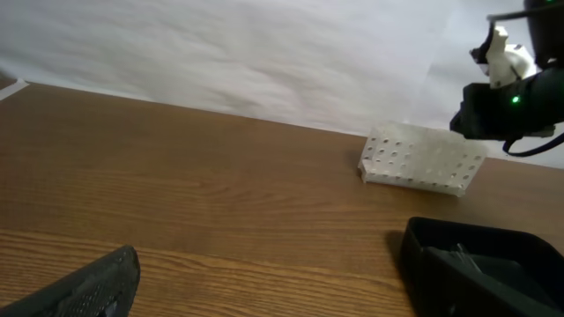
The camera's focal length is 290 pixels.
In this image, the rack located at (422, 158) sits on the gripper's right.
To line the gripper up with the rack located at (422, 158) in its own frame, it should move 218 mm right and 135 mm down.
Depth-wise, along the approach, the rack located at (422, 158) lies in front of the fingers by 362 mm.
